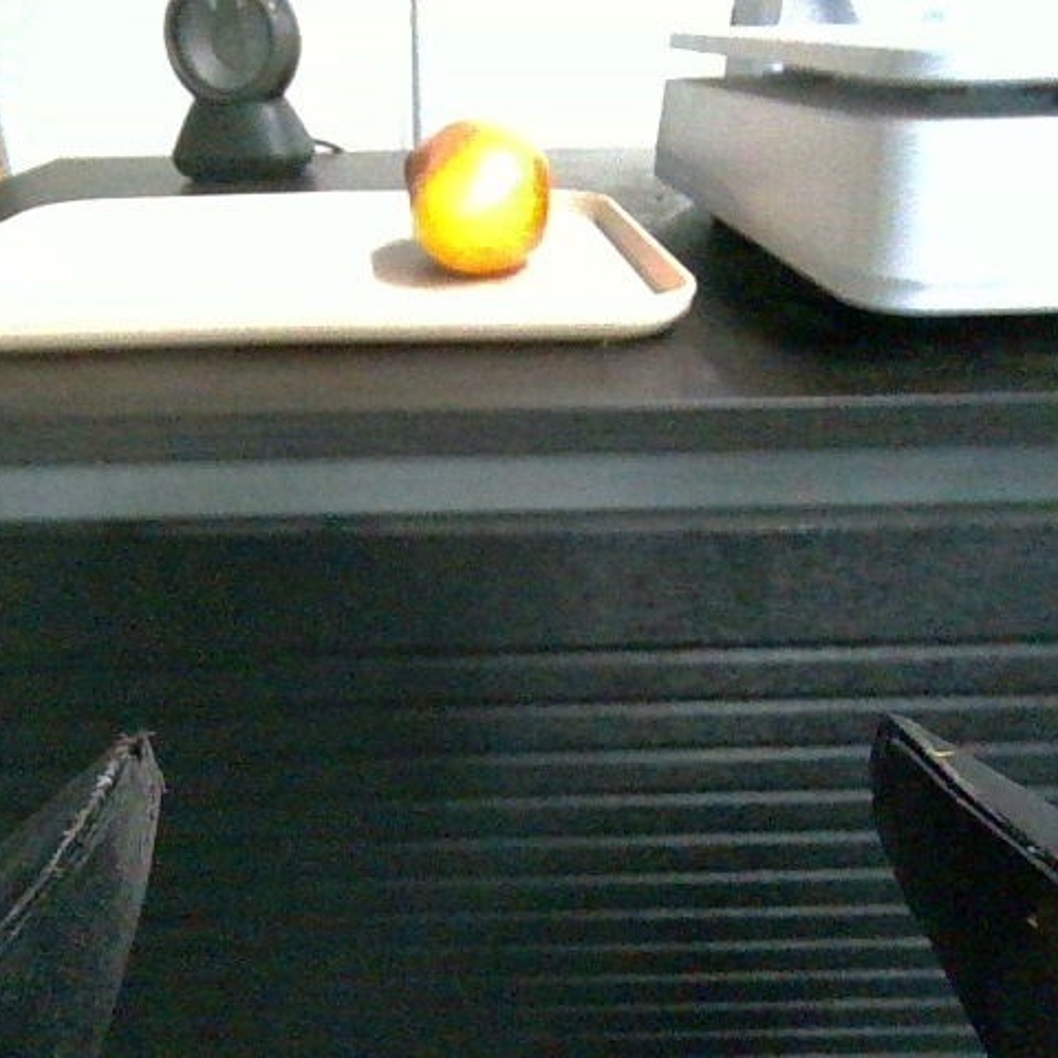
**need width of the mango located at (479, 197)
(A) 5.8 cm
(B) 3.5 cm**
A

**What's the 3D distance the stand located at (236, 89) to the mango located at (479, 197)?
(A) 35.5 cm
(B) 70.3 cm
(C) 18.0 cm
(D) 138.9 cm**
A

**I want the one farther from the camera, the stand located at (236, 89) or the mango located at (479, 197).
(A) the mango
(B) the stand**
B

